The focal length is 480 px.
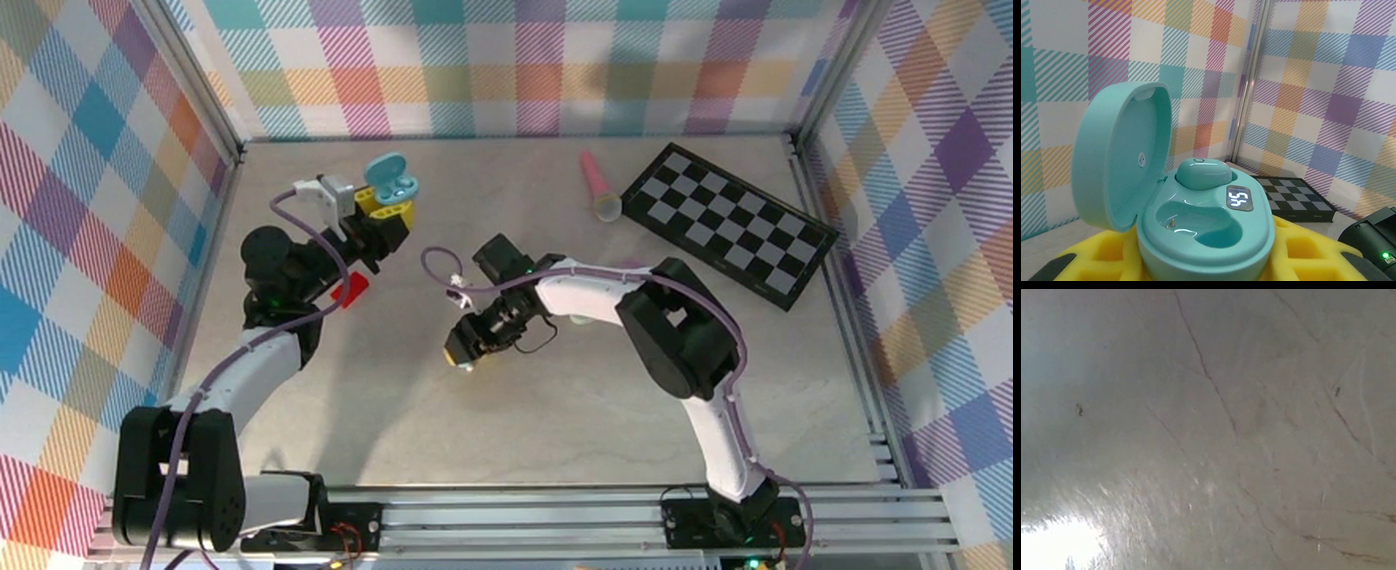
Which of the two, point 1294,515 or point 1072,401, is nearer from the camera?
point 1294,515

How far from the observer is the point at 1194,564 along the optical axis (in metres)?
0.118

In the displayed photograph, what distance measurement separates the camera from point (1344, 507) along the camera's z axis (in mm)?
89

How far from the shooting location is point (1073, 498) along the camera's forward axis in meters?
0.155

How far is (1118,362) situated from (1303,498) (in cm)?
6.6

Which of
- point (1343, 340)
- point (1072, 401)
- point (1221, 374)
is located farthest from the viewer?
point (1072, 401)

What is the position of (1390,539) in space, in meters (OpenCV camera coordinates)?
(0.033, 0.020, 0.083)

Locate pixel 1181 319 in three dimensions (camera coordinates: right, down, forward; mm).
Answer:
(-6, -26, 114)

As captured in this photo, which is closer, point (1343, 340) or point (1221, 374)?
point (1343, 340)

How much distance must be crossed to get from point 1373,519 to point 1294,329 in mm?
39

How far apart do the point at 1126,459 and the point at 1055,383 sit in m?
0.042

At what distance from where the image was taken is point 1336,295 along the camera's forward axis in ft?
0.283

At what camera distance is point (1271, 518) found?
10.1cm

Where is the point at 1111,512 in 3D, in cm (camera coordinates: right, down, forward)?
(-2.9, 2.5, 14.1)

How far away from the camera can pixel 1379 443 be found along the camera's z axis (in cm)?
8.3

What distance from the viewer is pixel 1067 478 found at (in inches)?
6.15

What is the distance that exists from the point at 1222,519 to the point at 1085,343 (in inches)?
2.72

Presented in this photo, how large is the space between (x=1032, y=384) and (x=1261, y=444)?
0.099 metres

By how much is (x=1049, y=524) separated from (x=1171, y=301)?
96 mm

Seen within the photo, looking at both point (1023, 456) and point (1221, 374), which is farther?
point (1023, 456)

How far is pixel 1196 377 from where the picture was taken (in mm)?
112

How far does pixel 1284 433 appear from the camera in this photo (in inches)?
3.80

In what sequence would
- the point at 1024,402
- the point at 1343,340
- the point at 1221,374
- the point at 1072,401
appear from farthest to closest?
the point at 1024,402 → the point at 1072,401 → the point at 1221,374 → the point at 1343,340
